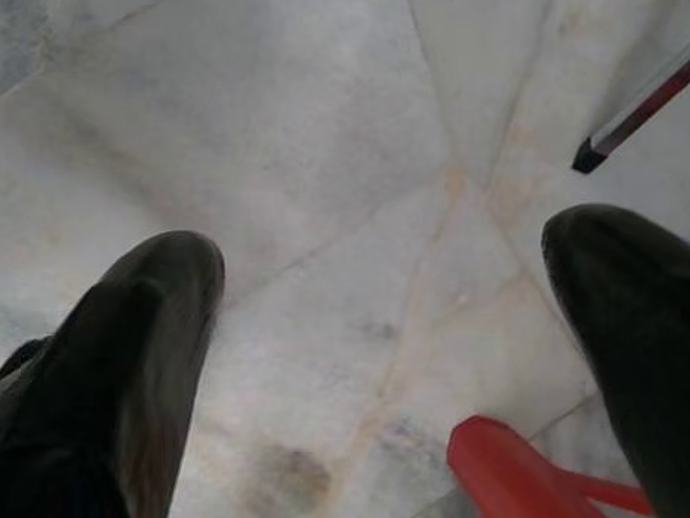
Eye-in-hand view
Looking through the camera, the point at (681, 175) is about 68.0 centimeters away.
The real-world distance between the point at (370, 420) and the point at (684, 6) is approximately 56.5 centimeters.
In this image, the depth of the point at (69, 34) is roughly 54.7 centimeters.
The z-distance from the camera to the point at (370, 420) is 65.3 centimeters.
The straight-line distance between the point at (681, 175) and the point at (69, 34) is 66.6 centimeters.
